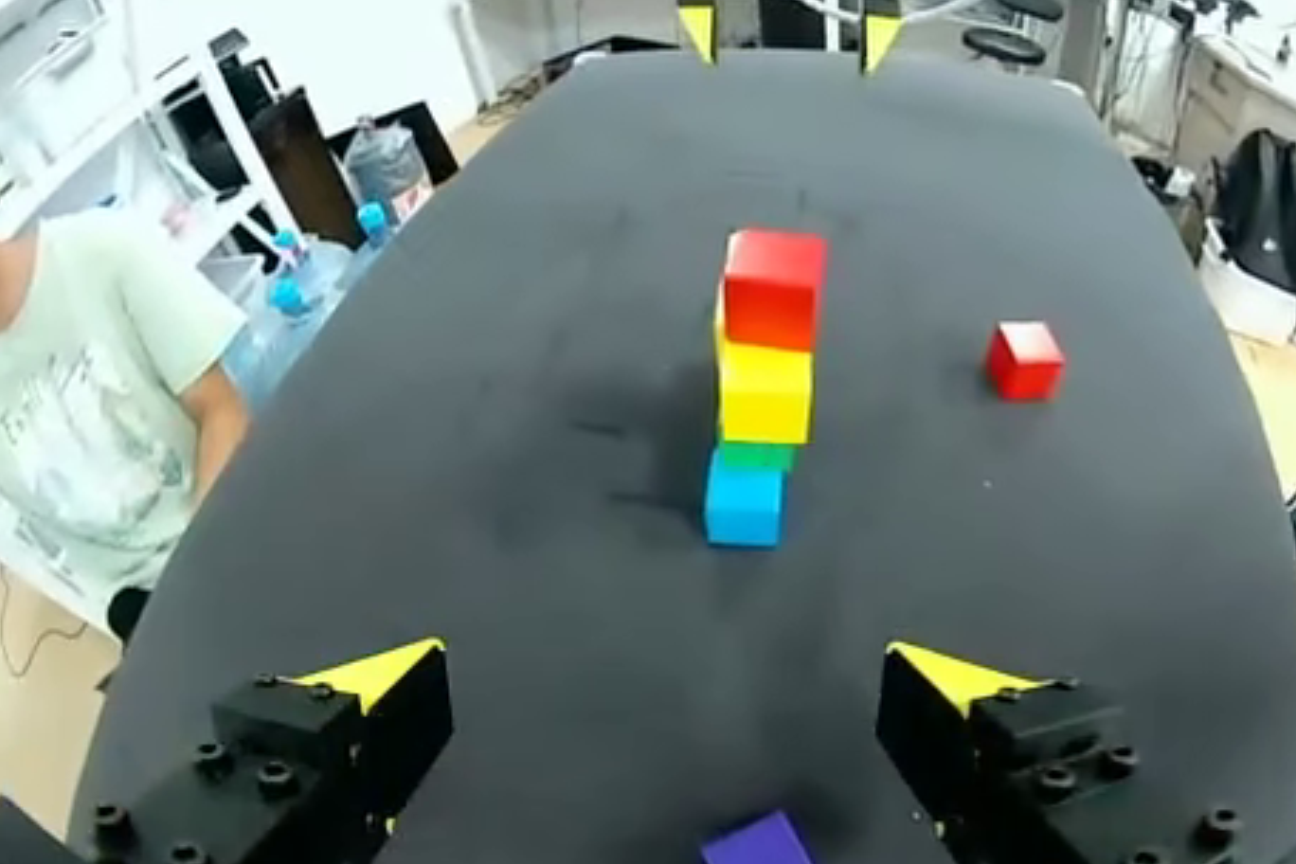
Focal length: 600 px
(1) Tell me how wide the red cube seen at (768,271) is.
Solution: 0.032 m
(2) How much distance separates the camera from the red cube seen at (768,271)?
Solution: 0.187 m
